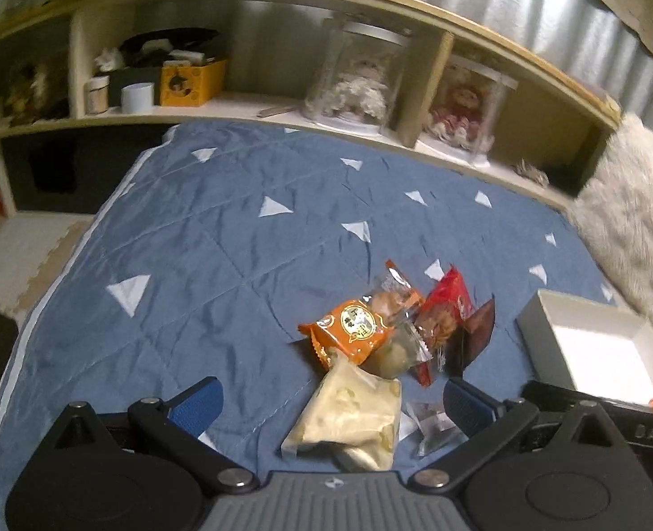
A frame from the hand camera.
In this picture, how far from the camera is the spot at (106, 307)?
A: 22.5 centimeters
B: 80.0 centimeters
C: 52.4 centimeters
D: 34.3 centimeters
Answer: A
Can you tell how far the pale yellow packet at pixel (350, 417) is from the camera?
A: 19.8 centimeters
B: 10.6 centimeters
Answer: A
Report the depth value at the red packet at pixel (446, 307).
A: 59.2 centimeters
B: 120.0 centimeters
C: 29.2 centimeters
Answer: C
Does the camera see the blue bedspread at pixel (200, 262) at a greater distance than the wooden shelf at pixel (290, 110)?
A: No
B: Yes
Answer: A
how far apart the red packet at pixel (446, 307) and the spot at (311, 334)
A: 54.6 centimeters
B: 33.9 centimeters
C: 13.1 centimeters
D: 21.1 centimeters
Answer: C
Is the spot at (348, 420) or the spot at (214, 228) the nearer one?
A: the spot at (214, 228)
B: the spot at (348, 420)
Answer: B
